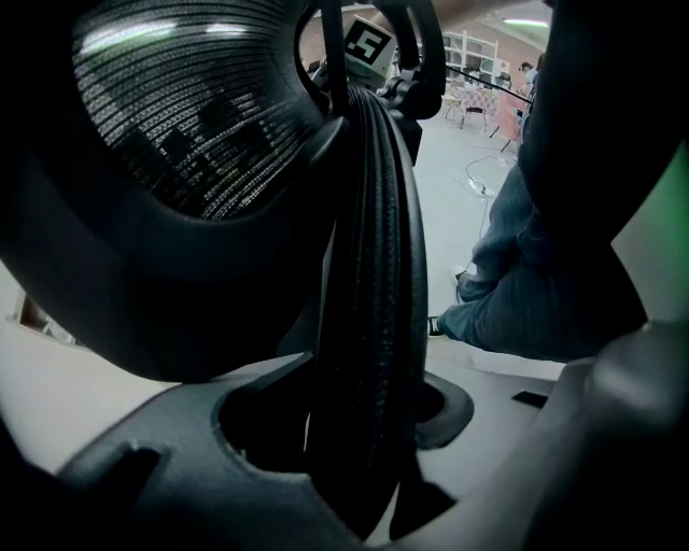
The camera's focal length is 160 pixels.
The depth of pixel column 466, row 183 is 1.273 m.
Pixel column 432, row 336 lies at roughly 0.889 m from the camera.
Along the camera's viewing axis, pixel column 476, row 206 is 1.156 m out.
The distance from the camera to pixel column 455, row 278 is 0.983 m.
